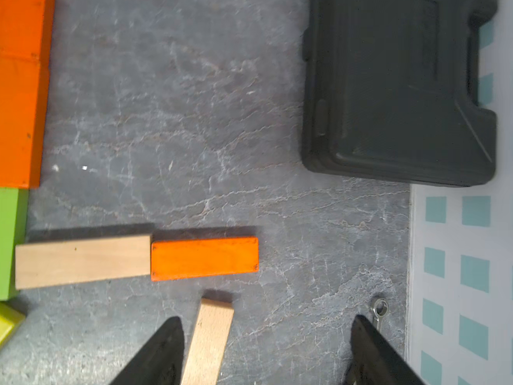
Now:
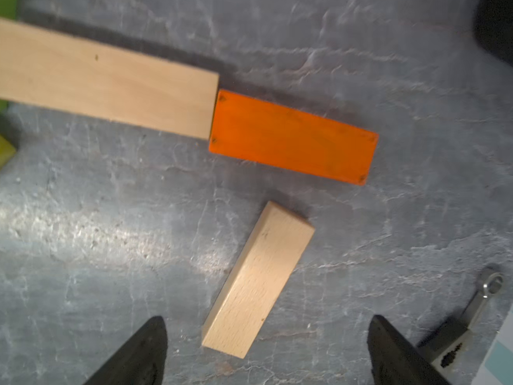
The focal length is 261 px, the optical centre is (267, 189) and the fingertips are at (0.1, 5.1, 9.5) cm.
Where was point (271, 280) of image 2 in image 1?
[212, 356]
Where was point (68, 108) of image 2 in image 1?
[59, 282]
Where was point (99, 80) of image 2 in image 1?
[78, 261]
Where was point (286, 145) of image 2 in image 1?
[200, 262]
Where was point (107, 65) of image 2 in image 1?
[81, 251]
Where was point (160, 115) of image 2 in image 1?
[117, 269]
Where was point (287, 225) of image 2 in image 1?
[214, 312]
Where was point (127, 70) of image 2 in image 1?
[94, 250]
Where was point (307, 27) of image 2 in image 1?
[201, 189]
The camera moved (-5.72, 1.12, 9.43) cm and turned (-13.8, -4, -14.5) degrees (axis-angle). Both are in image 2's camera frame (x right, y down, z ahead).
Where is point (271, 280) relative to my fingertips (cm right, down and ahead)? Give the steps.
Match in image 1: (212, 356)
Lens distortion: small
With the camera's turn undone = (212, 356) rotated by (13.8, 4, 14.5) degrees = (208, 263)
Parallax in x = 208 − 271 = -63 px
Pixels from centre = 208 − 267 = -59 px
Depth = (focal length × move right − pixels from centre × move ahead) ÷ parallax = (261 × (-5.72) − (-59) × 9.43) ÷ (-63) = (-1492.92 − (-556.37)) ÷ (-63) = -936.55 ÷ (-63) = 14.9 cm
Right of the camera ≈ 0.2 cm
Down from the camera ≈ 4.9 cm
From the fingertips = (right, down, depth) − fingertips = (0.2, 4.9, 14.9) − (0.1, 5.1, 9.5) = (0.1, -0.2, 5.4) cm
Would the fingertips close on that exact spot? no
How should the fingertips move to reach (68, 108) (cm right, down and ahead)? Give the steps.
Match in image 1: (59, 282)
Lens distortion: small, but non-square pixels can throw off triangulation
Depth ≈ 11.7 cm
Right of the camera ≈ -9.0 cm
Down from the camera ≈ -3.4 cm
From the fingertips = (right, down, depth) − fingertips = (-9.0, -3.4, 11.7) − (0.1, 5.1, 9.5) = (-9.1, -8.5, 2.2) cm
Would the fingertips close on that exact spot? no
